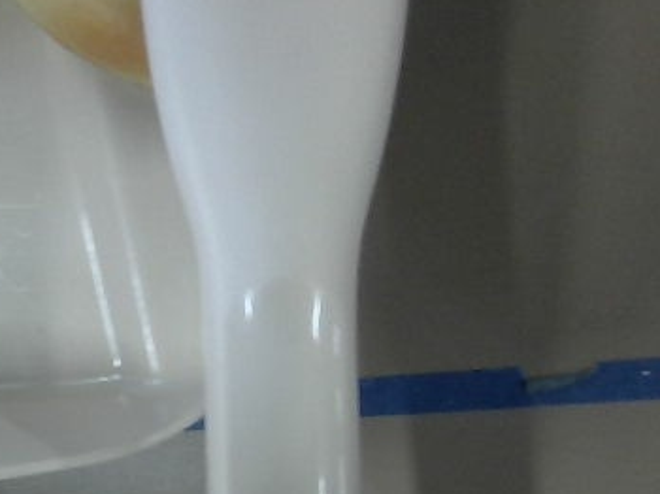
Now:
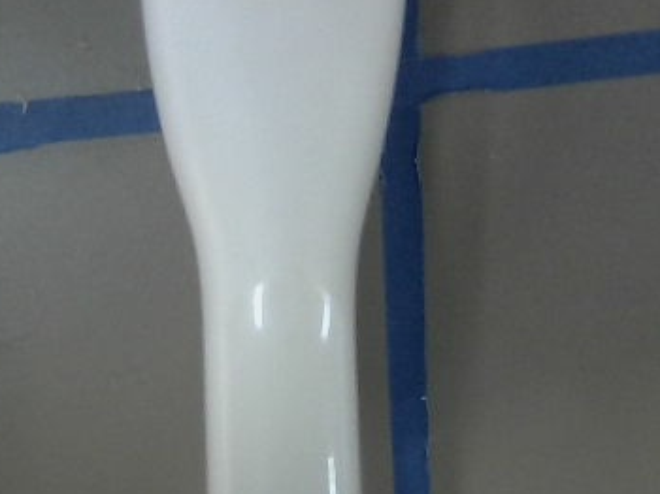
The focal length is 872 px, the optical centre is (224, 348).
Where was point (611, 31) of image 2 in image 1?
out of view
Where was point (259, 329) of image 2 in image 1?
moved
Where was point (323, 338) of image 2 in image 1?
moved
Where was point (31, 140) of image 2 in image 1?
out of view
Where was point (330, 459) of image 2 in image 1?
moved
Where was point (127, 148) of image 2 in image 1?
out of view
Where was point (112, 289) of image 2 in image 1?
out of view
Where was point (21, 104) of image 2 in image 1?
out of view
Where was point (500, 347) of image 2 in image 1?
out of view
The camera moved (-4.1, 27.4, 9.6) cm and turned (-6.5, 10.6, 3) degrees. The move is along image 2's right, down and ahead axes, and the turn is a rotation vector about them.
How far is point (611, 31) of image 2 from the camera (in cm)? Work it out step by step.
Match in image 1: out of view, so can't triangulate
Depth ≈ 20.0 cm
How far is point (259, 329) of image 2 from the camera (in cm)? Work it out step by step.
Match in image 1: it moved, so can't triangulate
Depth ≈ 13.1 cm
